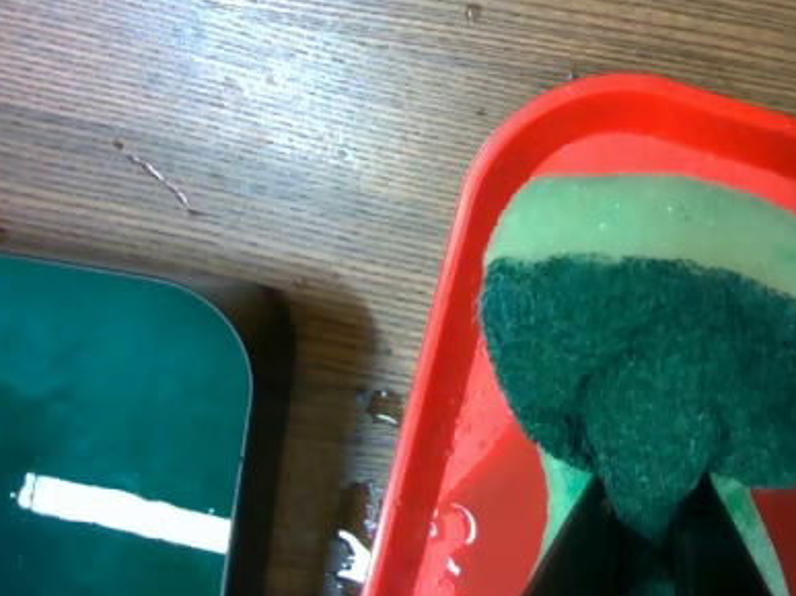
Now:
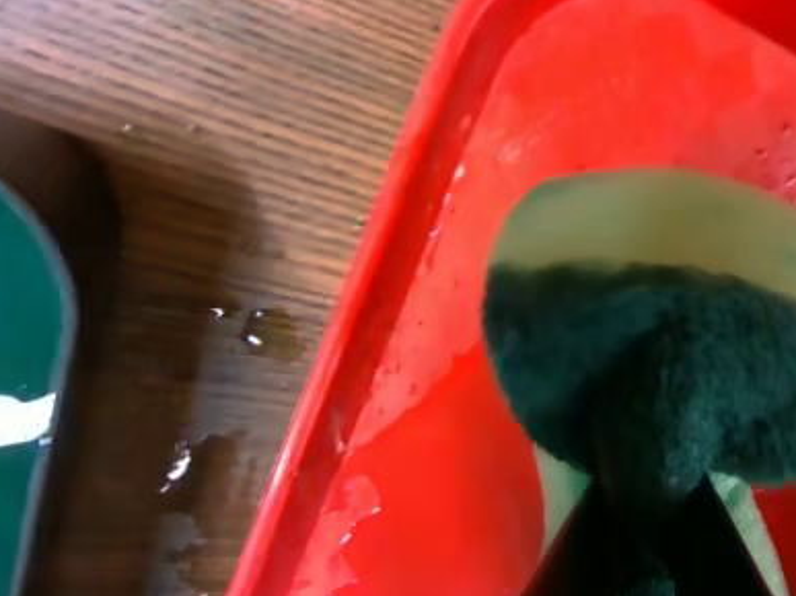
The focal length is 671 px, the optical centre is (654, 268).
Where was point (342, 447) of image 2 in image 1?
[436, 489]
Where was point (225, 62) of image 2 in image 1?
[348, 231]
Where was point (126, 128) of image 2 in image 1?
[297, 280]
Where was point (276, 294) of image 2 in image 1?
[388, 379]
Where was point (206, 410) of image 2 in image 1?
[351, 464]
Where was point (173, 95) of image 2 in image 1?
[322, 256]
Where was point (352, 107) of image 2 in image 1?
[424, 248]
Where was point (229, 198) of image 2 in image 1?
[356, 316]
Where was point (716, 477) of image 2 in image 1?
on the gripper
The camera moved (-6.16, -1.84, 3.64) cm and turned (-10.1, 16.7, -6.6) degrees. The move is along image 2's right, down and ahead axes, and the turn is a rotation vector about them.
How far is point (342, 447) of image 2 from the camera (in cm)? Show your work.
Match in image 1: (436, 489)
Lens distortion: small
Corrected for the turn = (436, 489) rotated by (10.1, -16.7, 6.6) degrees = (183, 346)
Shift in x = 183 - 342 = -159 px
Pixels from centre = 183 - 654 = -471 px
Depth = (focal length * move right - pixels from centre * move ahead) / shift = (671 * (-6.16) - (-471) * 3.64) / (-159) = (-4133.36 - (-1714.44)) / (-159) = -2418.92 / (-159) = 15.2 cm
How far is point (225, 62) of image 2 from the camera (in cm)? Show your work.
Match in image 1: (348, 231)
Lens distortion: small
Corrected for the turn = (348, 231) rotated by (10.1, -16.7, 6.6) degrees = (65, 31)
Shift in x = 65 - 225 = -160 px
Pixels from centre = 65 - 654 = -589 px
Depth = (focal length * move right - pixels from centre * move ahead) / shift = (671 * (-6.16) - (-589) * 3.64) / (-160) = (-4133.36 - (-2143.96)) / (-160) = -1989.4 / (-160) = 12.4 cm
